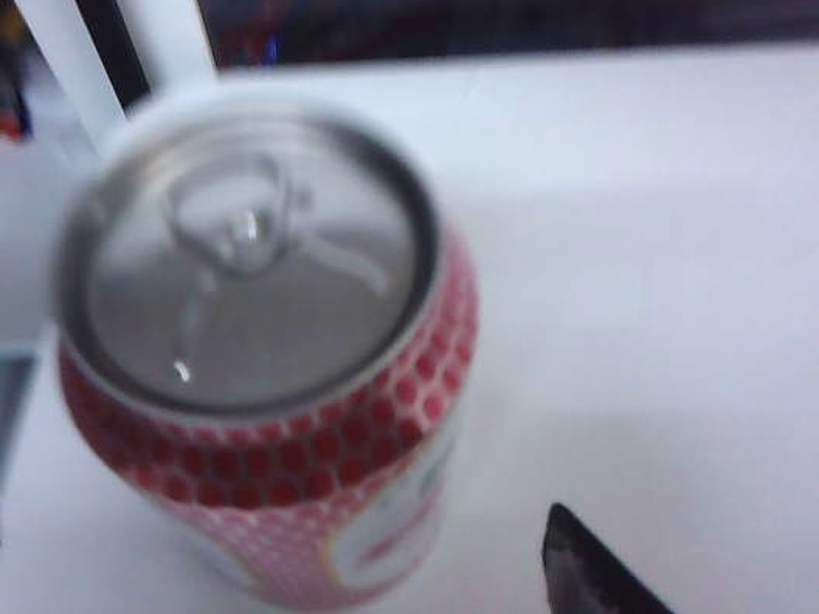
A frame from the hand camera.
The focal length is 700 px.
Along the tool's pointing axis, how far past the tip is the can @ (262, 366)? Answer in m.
0.007
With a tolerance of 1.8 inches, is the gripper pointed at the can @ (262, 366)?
Yep.
